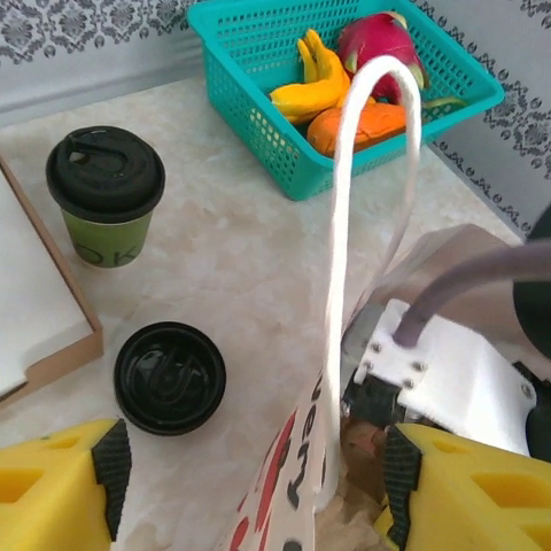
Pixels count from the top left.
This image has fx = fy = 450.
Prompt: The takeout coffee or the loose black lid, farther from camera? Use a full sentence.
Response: Measured from the camera, the farther of the takeout coffee and the loose black lid is the loose black lid.

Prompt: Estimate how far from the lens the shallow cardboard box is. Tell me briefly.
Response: The shallow cardboard box sits 37.5 cm from the camera.

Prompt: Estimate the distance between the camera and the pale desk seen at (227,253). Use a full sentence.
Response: In camera coordinates, the pale desk has a depth of 47.5 cm.

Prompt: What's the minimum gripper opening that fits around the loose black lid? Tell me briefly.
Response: Measured across, the loose black lid comes to 8.8 cm.

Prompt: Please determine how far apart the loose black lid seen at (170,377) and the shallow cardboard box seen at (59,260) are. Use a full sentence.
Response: Measured point to point, the loose black lid and the shallow cardboard box are 13.5 cm apart.

